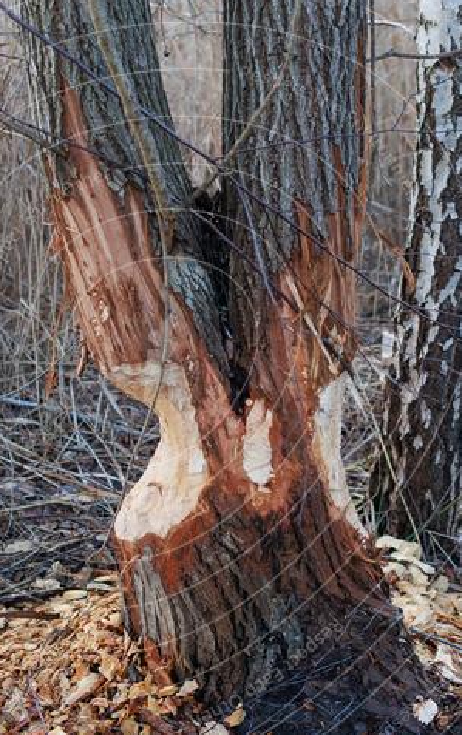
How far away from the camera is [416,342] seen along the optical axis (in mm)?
2128

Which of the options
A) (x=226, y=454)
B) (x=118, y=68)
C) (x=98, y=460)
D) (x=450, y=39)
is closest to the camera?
(x=118, y=68)

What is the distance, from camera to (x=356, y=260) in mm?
1636

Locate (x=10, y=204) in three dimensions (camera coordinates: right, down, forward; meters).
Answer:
(-0.56, -0.41, 2.72)

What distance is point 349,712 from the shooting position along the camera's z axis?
1.56m

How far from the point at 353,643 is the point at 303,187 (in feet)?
2.21

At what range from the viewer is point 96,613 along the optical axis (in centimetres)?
182

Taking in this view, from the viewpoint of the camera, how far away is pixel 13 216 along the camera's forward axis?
2817mm

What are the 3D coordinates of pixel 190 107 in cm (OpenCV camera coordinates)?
(-13, -86, 361)

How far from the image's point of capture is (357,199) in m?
1.59

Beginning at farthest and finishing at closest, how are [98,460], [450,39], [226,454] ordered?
[98,460], [450,39], [226,454]

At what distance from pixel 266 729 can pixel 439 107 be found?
116 cm

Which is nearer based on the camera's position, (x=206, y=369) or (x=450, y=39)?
(x=206, y=369)

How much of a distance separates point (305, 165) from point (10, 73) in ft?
4.11

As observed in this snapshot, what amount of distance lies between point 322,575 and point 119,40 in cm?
82

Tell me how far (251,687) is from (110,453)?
98 centimetres

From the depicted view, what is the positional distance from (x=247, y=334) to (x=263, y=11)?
1.46 feet

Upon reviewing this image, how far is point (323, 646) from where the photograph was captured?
63.6 inches

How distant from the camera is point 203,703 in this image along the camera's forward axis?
5.29 feet

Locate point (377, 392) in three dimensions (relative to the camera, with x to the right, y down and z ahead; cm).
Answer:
(38, 7, 282)

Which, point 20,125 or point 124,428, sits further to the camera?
point 124,428

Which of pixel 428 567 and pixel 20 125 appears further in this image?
pixel 428 567

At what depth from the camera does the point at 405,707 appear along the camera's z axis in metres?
1.59
